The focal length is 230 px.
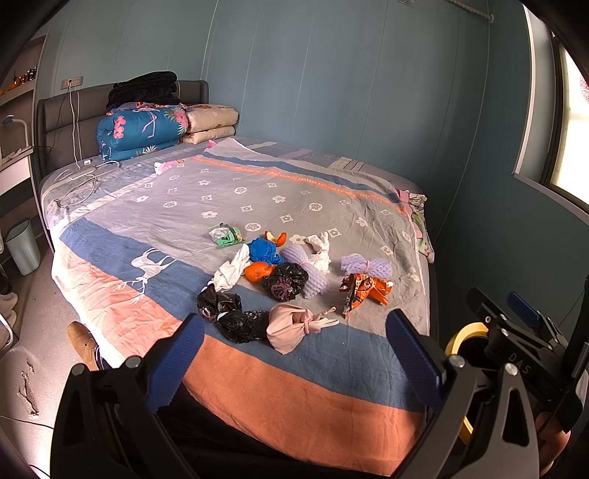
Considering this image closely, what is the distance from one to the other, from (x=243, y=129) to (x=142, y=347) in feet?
7.257

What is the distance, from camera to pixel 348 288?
1.289 feet

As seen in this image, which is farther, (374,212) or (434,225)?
(434,225)

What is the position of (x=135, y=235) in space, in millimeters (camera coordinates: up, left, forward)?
(39, 420, 491)

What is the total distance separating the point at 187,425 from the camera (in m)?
0.193

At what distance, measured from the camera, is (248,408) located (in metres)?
0.236

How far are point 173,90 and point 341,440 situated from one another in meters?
2.031

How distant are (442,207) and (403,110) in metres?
0.826

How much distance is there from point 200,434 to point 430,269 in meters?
1.672

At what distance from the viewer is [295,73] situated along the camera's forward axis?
1520mm

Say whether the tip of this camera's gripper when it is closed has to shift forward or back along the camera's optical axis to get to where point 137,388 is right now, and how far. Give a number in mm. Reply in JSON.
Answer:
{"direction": "back", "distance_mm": 79}

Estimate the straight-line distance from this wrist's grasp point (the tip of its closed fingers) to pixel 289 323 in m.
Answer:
0.209

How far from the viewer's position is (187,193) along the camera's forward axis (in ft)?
2.393

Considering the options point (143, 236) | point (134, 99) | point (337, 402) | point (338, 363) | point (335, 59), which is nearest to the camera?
point (337, 402)

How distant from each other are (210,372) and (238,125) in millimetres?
2290

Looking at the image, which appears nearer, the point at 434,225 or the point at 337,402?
the point at 337,402

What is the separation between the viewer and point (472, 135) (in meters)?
1.134

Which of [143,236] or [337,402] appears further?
[143,236]

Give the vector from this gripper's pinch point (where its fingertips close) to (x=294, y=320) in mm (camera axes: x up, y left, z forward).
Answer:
(-72, 0, 204)

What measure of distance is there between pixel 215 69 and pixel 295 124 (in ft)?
4.011

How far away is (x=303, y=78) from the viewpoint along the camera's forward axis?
151.3 centimetres

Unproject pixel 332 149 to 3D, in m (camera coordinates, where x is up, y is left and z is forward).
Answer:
(0.841, -0.320, 1.737)

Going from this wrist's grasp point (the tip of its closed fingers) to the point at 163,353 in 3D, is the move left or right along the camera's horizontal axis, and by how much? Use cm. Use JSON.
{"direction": "left", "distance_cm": 5.3}

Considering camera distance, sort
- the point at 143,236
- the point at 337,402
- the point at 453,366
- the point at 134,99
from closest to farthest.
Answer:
the point at 453,366 < the point at 337,402 < the point at 143,236 < the point at 134,99

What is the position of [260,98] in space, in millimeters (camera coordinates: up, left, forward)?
(1426, 317, 1761)

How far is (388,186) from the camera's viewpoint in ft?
3.040

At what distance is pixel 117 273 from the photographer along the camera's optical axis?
1.208 feet
